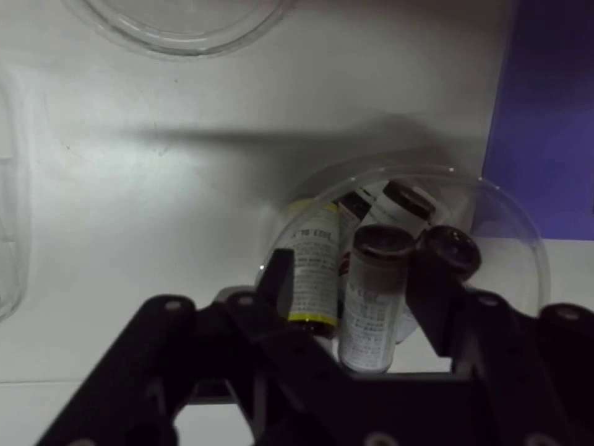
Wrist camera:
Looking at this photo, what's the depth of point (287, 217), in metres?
0.23 m
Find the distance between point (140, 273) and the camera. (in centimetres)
24 cm
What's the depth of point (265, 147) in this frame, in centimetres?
23 cm
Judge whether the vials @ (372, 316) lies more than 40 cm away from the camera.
No
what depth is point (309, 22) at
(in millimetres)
211 mm
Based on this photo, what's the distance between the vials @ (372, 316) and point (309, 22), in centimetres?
14 cm
